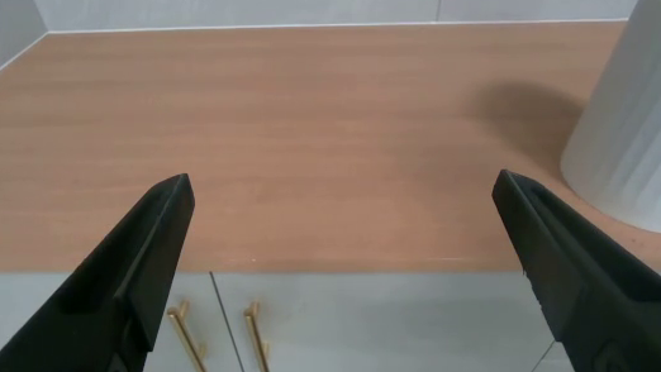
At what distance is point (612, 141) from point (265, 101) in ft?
1.41

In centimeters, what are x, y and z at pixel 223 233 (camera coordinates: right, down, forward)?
(-10.7, 4.7, 41.1)

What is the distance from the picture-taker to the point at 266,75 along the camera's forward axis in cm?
69.1

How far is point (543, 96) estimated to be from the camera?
2.078 ft

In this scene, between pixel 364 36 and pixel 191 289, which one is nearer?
pixel 191 289

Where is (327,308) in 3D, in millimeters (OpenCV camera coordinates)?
(-4, 139, 468)

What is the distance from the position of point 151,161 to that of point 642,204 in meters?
0.53

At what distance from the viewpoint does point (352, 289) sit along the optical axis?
44.1 centimetres

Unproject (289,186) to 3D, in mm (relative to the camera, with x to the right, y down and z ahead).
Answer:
(-47, 1, 468)

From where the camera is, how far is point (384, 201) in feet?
1.47

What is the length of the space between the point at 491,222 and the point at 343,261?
0.520 feet

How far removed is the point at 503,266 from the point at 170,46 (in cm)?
70.3

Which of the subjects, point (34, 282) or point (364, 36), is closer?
point (34, 282)

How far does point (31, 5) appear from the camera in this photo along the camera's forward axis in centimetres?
80.0

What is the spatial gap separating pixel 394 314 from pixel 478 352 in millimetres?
164

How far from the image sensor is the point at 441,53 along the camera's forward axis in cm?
76.3

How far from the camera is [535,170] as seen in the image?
0.49 m

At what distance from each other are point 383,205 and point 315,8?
0.56m

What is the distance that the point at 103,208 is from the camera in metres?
0.44

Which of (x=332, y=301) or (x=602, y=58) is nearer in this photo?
(x=332, y=301)

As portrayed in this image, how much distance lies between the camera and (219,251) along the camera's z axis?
393 millimetres
